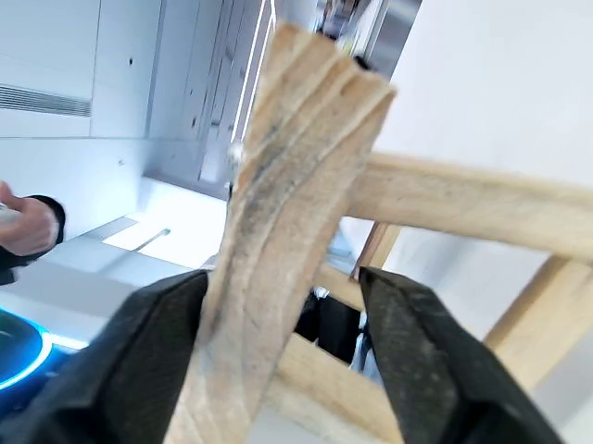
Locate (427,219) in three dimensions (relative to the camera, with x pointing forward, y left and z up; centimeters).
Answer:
(9.6, -4.6, 0.8)

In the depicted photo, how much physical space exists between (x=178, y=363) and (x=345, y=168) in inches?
2.77

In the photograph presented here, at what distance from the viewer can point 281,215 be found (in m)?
0.08

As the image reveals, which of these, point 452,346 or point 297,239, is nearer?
point 452,346

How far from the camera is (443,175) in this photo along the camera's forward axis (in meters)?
0.09

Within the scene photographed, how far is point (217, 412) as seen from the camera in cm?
9.0

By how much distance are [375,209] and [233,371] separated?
67 mm

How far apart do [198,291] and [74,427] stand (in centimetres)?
4.2

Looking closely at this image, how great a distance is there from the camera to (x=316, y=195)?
0.08 metres

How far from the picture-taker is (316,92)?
7.6 cm

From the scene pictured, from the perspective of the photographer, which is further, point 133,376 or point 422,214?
point 422,214

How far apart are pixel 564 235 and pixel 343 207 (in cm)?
8.3

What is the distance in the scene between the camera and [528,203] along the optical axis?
9.5cm

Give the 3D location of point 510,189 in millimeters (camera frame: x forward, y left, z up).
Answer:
(94, -72, 18)

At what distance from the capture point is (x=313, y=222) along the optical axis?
0.08 meters

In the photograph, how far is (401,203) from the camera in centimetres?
9.1

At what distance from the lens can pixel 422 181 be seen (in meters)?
0.09

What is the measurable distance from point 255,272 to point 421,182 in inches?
2.41

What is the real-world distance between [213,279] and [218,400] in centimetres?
4.0

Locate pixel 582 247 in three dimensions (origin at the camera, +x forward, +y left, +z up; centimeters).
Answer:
(10.0, -10.4, -0.1)
